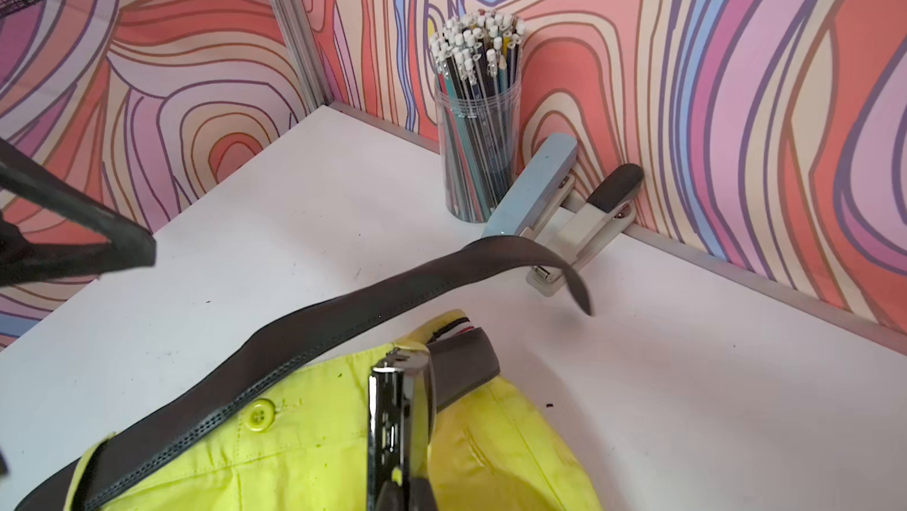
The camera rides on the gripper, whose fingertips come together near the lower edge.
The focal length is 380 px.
What distance separates the stapler from the camera?
~406 mm

Would the gripper have to move left or right to meet the stapler?
right

How far is the pen cup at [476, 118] displaced sideways from the gripper fingers?
right 56 mm

500 mm forward along the gripper axis — would that still leave it short of the pen cup? (yes/no)
no

